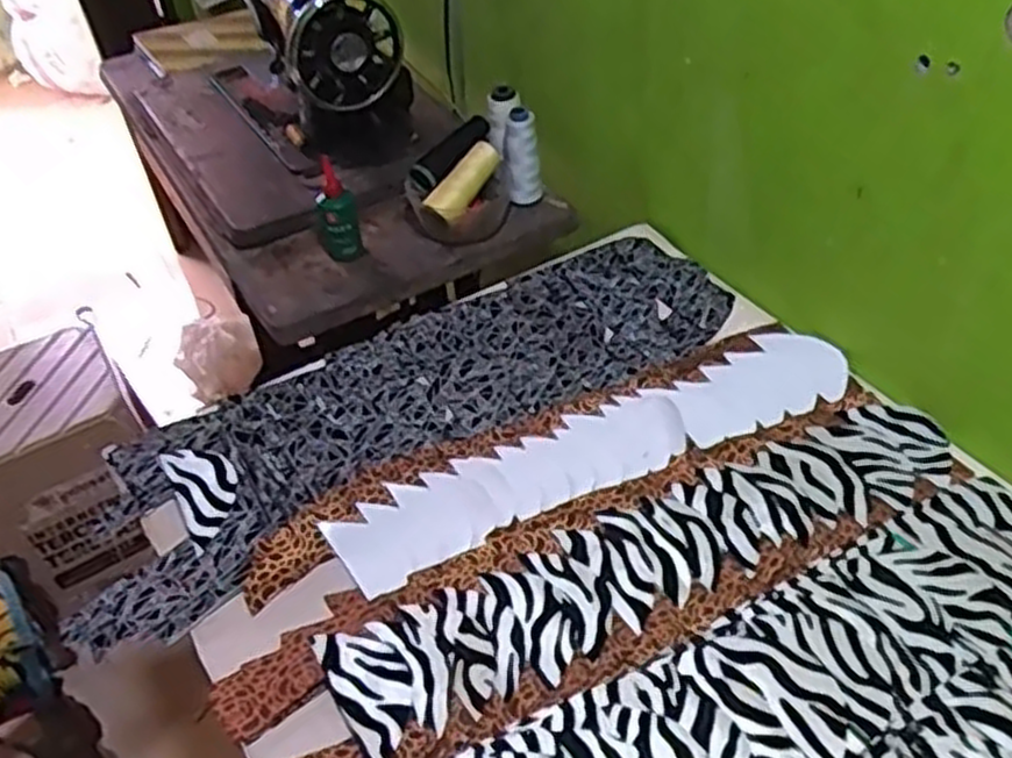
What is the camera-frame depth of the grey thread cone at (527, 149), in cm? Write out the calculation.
Edges: (516, 106), (528, 205)
True size across the line of sight ~ 11.8 cm
Size in pixels = sqrt((528 - 516)**2 + (205 - 106)**2) = 100 px
Focal length ~ 900 px
Depth = focal length * true size / size in pixels = 900 * 11.8 / 100 = 106.2 cm
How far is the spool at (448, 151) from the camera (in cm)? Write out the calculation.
Edges: (413, 186), (485, 118)
True size across the line of sight ~ 11.5 cm
Size in pixels = sqrt((485 - 413)**2 + (186 - 118)**2) = 99 px
Depth = focal length * true size / size in pixels = 900 * 11.5 / 99 = 104.5 cm
